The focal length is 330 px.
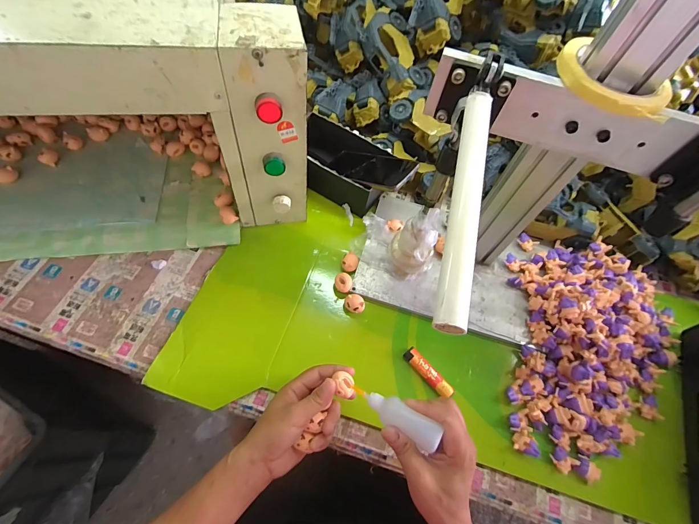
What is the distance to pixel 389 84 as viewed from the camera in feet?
1.98

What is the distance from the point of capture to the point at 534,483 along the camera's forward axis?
16.02 inches

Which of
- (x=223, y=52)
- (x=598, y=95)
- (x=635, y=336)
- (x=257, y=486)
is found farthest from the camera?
(x=635, y=336)

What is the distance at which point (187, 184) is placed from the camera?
1.801ft

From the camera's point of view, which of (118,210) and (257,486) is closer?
(257,486)

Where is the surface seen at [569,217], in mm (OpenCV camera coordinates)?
(354, -71, 534)

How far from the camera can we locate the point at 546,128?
323 mm

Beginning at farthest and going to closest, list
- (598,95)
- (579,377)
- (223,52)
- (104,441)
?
(104,441), (579,377), (223,52), (598,95)

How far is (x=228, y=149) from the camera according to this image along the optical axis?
15.90 inches

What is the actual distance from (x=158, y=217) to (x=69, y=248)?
12.5cm

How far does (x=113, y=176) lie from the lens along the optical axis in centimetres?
54.1

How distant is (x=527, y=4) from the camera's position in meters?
0.56

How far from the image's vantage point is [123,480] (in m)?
0.92

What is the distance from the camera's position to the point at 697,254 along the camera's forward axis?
19.12 inches

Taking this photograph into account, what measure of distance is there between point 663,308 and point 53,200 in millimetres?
954

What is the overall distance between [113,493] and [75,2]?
1.12 m

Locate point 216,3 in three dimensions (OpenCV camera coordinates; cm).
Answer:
(-13.5, -26.2, 33.7)

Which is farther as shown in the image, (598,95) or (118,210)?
(118,210)

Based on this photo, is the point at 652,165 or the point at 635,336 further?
the point at 635,336

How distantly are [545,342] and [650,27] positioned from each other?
373 millimetres

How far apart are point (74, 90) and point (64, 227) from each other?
0.856ft

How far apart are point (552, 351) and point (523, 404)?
0.09 meters

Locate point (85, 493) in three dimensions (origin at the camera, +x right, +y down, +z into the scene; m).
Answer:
(-0.577, 0.506, 0.726)
